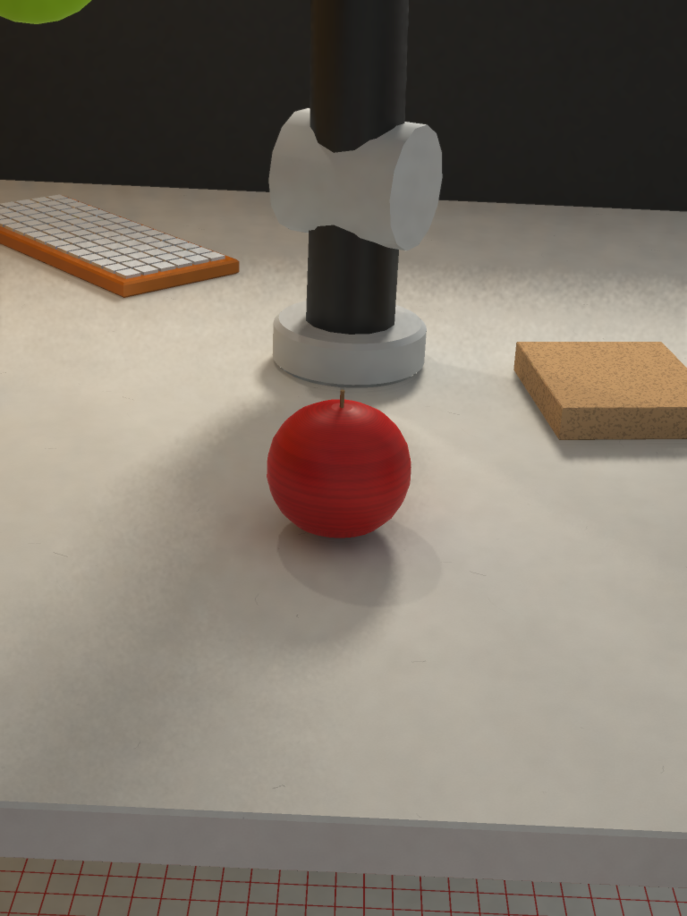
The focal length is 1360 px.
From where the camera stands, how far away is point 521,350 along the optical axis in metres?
1.041

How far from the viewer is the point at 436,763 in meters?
0.604

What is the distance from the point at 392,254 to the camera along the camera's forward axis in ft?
3.317

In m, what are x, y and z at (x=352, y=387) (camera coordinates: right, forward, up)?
(0.007, 1.016, 0.053)

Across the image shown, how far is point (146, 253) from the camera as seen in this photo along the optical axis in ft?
4.136

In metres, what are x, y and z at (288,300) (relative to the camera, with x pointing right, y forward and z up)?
(-0.049, 1.203, 0.140)

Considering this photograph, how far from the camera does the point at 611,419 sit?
940mm

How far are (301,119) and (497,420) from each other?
26.4 centimetres

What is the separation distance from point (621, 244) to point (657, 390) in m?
0.490

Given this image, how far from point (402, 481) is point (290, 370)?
10.91 inches

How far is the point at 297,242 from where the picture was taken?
1.376 metres

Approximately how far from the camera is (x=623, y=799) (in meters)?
0.587

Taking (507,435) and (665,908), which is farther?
(665,908)

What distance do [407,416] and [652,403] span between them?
172 mm

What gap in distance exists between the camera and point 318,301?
1.021 meters

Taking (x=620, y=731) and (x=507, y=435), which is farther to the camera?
(x=507, y=435)

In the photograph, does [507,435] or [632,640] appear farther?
[507,435]
